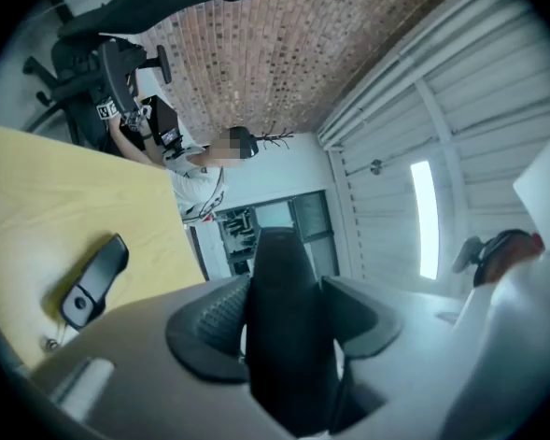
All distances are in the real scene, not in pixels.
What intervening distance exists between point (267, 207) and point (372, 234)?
191.8 centimetres

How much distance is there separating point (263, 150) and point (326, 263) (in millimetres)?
2553

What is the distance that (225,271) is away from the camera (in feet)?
7.714

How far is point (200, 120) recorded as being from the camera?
1.436 meters

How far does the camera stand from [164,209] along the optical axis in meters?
0.426

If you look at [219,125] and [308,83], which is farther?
[219,125]

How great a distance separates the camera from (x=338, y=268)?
2866 millimetres

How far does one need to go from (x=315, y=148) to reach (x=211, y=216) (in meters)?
2.193

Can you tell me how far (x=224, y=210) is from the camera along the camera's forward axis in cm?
236.8

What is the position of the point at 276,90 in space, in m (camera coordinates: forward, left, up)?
(1.188, -0.002, 1.438)

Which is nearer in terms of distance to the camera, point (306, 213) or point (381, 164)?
point (381, 164)

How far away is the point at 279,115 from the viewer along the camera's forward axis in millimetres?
1681

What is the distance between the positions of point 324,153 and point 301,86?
1.442 m

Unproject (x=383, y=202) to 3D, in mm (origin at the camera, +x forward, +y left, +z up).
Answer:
(1713, -1584, 237)

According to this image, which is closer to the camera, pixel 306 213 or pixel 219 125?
pixel 219 125

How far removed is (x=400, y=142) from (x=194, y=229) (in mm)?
3166

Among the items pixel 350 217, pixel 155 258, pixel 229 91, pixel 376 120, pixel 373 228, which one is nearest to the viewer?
pixel 155 258

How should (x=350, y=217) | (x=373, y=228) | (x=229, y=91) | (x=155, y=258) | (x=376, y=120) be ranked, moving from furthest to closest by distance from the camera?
(x=350, y=217), (x=373, y=228), (x=376, y=120), (x=229, y=91), (x=155, y=258)

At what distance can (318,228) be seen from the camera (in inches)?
109.87

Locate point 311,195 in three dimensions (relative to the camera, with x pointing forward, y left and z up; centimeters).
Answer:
(273.7, -73.7, 49.0)

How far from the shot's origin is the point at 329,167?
2.449 metres

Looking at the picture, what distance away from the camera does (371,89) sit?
37.36 inches

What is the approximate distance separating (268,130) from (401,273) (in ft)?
10.104
